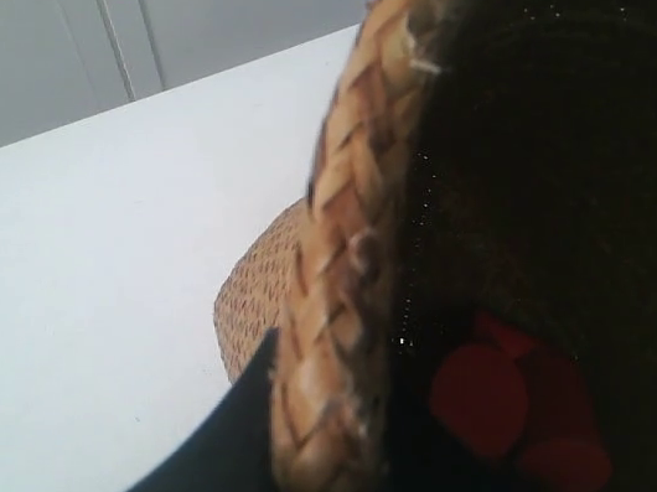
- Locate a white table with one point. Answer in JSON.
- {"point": [66, 310]}
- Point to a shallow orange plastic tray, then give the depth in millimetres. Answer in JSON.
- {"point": null, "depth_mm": null}
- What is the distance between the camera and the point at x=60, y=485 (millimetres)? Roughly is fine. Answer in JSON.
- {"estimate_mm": 423}
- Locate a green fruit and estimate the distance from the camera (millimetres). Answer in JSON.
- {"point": null, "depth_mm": null}
